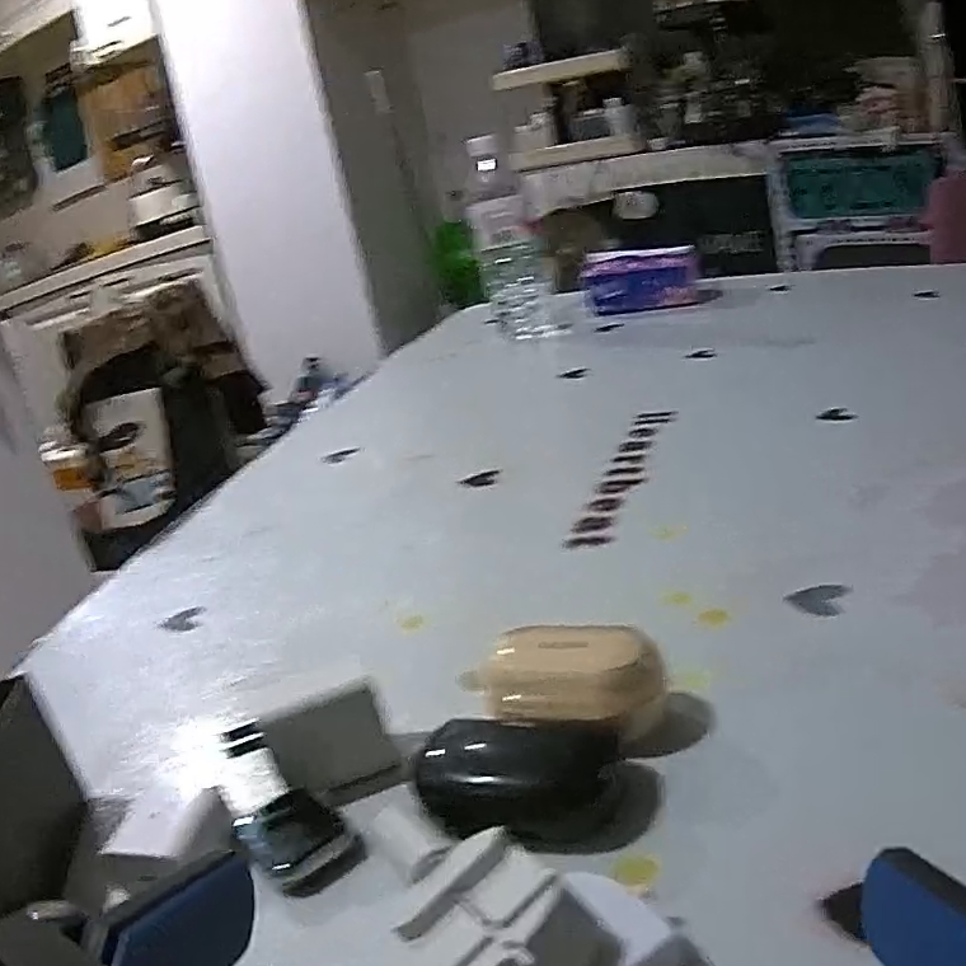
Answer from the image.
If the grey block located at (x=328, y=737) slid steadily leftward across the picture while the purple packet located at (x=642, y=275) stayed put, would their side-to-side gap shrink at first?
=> no
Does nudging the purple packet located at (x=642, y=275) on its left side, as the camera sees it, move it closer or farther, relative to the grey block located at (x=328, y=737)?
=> farther
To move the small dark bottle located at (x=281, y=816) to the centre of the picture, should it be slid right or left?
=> right
